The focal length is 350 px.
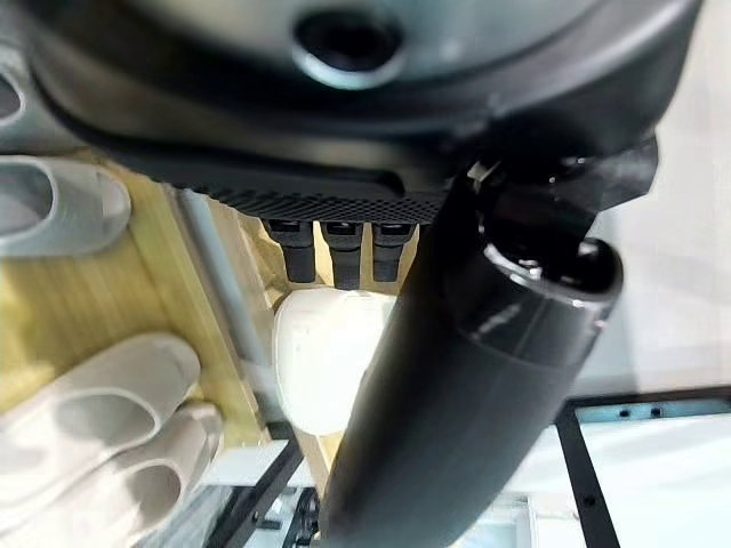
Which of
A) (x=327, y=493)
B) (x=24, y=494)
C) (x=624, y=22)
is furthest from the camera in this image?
(x=24, y=494)

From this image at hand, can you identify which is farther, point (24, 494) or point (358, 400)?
point (24, 494)

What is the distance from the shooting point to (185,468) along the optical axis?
41.0cm

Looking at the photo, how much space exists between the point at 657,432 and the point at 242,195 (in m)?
0.54

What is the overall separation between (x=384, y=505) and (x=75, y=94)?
0.289 ft

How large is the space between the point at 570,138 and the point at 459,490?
0.217 ft

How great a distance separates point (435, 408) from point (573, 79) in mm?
53

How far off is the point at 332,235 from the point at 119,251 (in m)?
0.44

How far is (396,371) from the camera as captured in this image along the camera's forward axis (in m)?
0.07

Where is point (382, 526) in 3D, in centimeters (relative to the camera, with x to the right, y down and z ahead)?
(0.0, 5.2, 7.6)

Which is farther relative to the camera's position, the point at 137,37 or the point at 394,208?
the point at 394,208

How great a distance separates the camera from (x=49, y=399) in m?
0.34

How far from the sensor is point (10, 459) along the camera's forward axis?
0.31 m

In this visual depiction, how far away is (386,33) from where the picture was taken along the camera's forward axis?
0.04 m

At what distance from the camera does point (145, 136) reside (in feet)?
0.17

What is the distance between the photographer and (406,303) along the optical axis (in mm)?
65

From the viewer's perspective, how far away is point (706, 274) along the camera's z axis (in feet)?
1.12

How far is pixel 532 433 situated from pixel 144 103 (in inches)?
3.17

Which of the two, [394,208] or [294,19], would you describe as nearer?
[294,19]

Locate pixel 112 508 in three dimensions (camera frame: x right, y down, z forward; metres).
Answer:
(-0.285, 0.233, 0.363)

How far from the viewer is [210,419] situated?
45.5cm

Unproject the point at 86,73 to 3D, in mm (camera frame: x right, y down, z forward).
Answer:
(-38, -27, 44)

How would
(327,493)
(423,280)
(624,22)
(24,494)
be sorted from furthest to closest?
(24,494) > (327,493) > (423,280) > (624,22)
